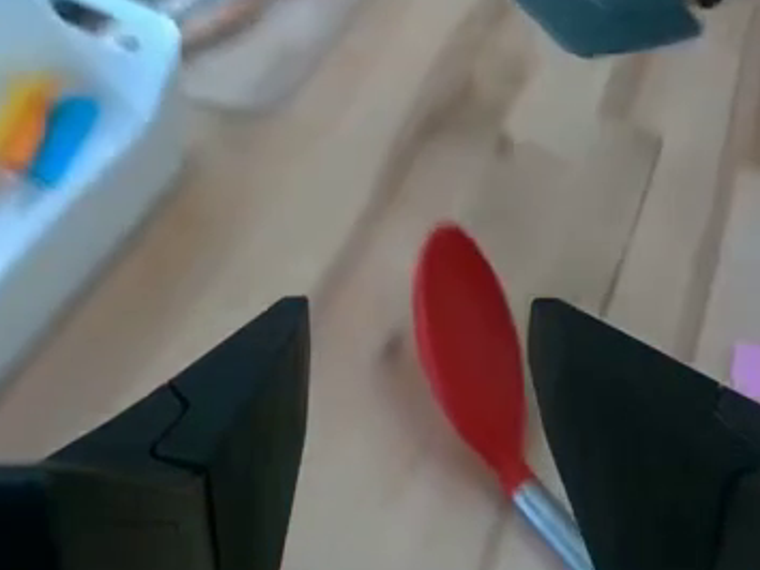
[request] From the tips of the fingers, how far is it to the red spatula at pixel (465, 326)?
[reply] Roughly 18.2 cm.
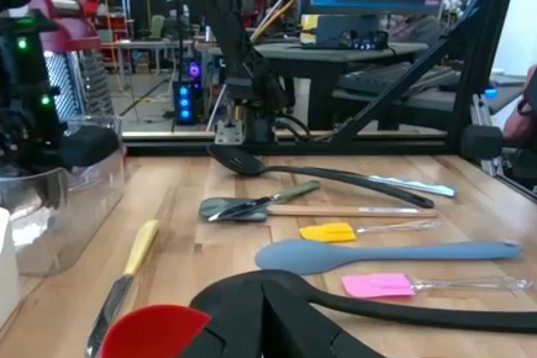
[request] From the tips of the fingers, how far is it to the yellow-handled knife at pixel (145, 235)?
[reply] Roughly 25.0 cm.
